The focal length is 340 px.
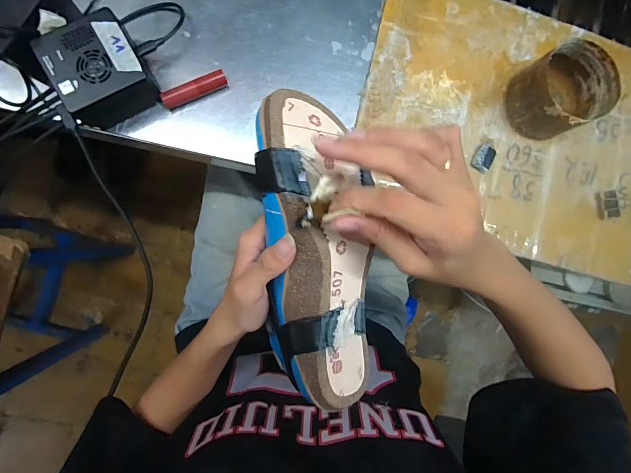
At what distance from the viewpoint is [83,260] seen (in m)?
1.058

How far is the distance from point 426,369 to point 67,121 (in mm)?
1287

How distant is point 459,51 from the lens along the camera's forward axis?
387mm

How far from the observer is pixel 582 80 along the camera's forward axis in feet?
1.247

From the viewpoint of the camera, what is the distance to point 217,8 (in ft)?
1.197

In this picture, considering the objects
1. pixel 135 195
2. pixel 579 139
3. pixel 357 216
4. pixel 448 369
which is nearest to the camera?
pixel 357 216

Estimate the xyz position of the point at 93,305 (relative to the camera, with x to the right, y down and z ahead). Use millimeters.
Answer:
(-691, 215, 1072)

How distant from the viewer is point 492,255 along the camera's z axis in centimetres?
23.5

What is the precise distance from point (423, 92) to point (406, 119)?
3.7cm

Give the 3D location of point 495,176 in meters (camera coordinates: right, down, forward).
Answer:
(0.204, -0.067, 0.388)

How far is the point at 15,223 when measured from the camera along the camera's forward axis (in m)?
0.969

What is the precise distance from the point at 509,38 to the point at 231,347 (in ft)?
1.499

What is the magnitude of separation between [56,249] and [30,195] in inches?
8.36

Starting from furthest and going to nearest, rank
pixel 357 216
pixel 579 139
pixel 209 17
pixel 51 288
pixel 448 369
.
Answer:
pixel 448 369 > pixel 51 288 > pixel 579 139 > pixel 209 17 > pixel 357 216

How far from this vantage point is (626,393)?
55.62 inches

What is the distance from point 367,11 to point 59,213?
44.13 inches

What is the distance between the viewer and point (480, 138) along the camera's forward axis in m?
0.385

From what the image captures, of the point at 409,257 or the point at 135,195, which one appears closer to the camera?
the point at 409,257

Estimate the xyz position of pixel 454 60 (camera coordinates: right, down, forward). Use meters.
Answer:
(0.156, -0.198, 0.386)

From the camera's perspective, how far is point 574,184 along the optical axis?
1.323ft

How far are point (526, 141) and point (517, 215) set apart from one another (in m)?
0.085

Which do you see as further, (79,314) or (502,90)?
(79,314)

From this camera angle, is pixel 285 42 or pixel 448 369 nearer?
pixel 285 42
